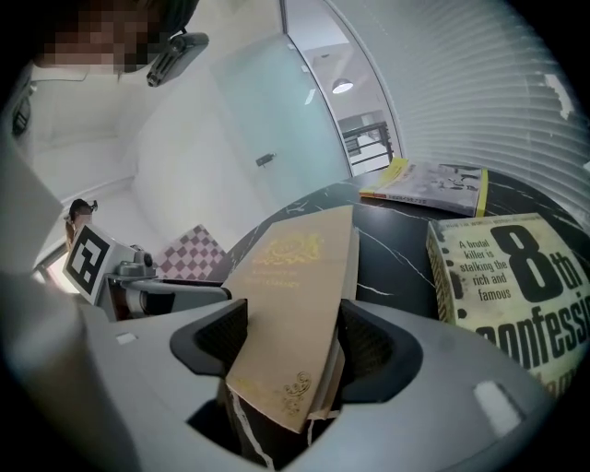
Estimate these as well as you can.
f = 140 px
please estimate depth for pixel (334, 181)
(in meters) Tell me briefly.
1.46 metres or so.
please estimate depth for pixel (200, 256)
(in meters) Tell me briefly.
1.09 metres or so.
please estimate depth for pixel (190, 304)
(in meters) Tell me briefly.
0.10 metres or so.
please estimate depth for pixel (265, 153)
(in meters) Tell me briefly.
1.29 metres or so.
